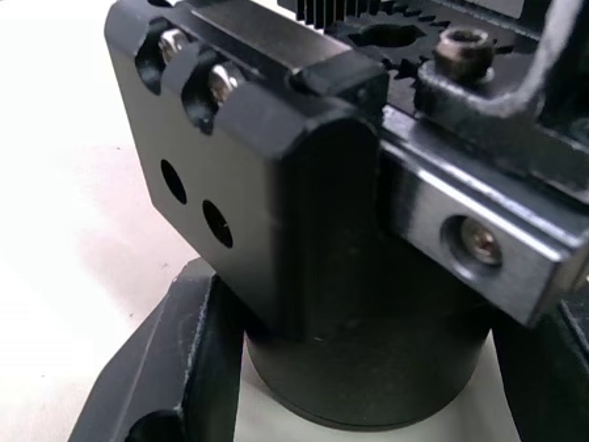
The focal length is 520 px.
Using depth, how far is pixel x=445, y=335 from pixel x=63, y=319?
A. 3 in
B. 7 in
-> A. 3 in
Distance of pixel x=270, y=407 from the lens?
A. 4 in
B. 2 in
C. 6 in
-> A. 4 in
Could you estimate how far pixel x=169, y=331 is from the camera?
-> 3 in
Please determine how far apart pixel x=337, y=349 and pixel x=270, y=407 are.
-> 1 in
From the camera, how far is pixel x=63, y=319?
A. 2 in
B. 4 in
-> B. 4 in
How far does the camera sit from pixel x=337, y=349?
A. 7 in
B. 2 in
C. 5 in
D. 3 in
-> D. 3 in
